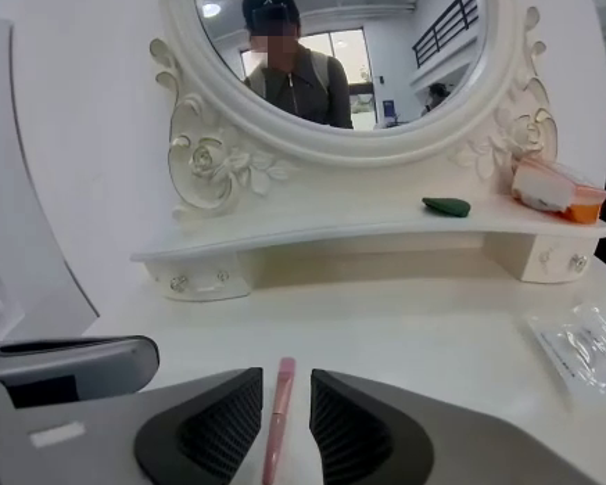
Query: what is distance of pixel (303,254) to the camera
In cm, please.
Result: 35.5 cm, roughly.
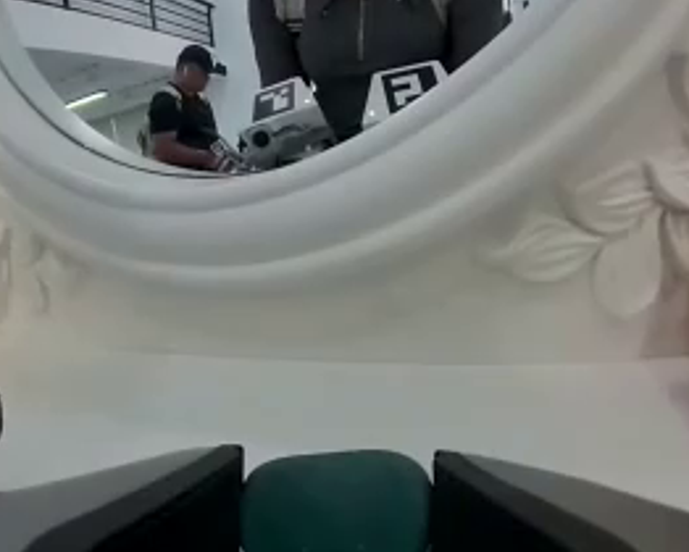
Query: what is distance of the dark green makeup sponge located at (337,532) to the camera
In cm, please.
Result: 8.1 cm, roughly.
